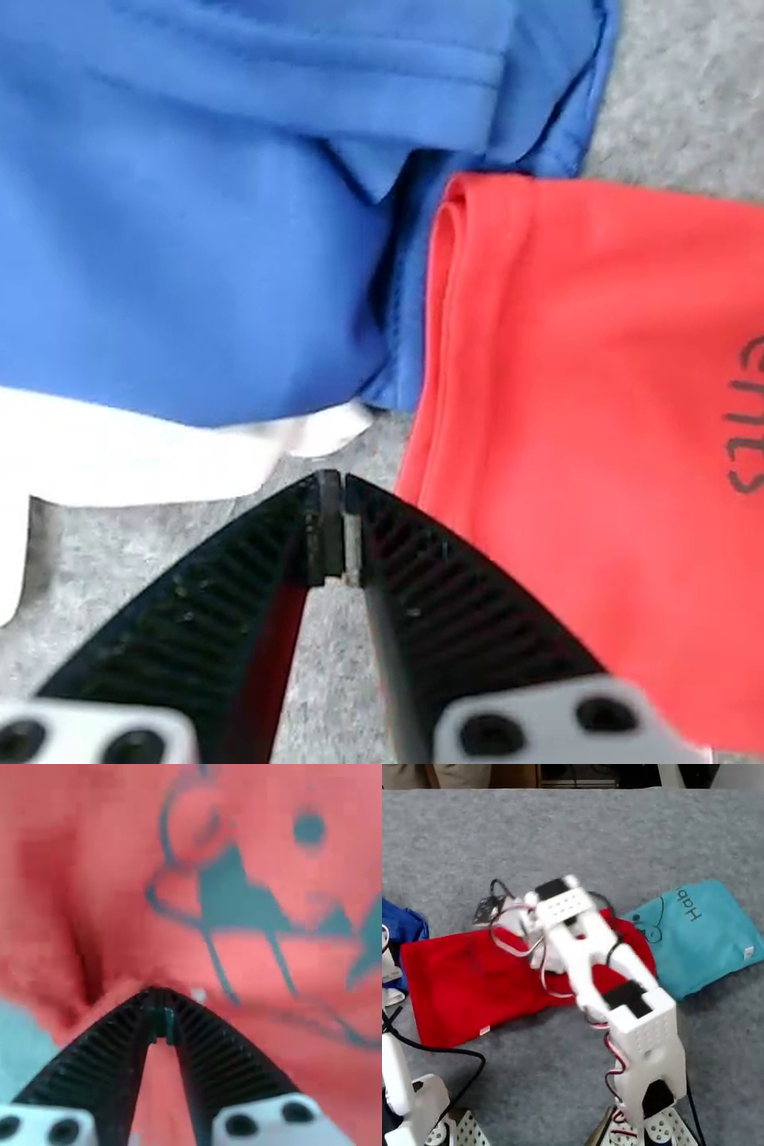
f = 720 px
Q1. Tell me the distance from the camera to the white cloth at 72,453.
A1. About 15.5 centimeters.

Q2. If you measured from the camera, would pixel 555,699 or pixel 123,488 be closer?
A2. Pixel 555,699.

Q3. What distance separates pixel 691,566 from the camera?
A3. About 17.2 centimeters.

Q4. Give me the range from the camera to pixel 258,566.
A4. About 10.1 centimeters.

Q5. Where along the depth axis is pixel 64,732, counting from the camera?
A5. About 7.0 centimeters.

